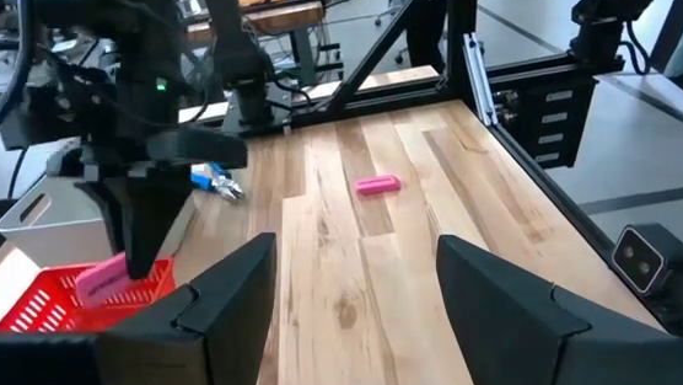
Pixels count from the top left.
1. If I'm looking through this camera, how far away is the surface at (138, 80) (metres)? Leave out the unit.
0.262
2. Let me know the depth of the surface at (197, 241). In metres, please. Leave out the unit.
0.498
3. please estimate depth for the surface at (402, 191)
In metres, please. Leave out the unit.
0.530
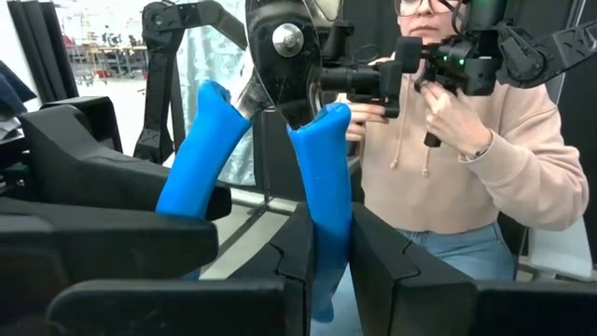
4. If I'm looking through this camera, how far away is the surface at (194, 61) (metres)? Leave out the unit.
2.250
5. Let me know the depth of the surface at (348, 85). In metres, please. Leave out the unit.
0.545
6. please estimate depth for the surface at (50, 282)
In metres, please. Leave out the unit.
0.081
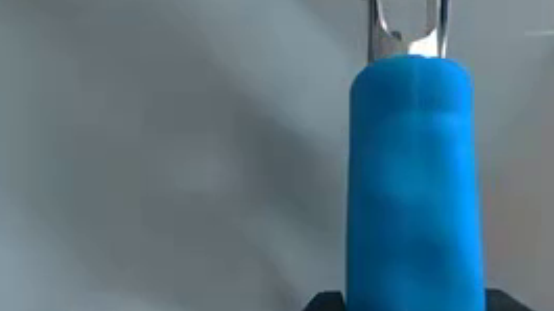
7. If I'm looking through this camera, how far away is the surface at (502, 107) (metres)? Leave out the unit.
0.172
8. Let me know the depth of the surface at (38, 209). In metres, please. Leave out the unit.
0.131
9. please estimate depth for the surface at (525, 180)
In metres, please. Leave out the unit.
0.162
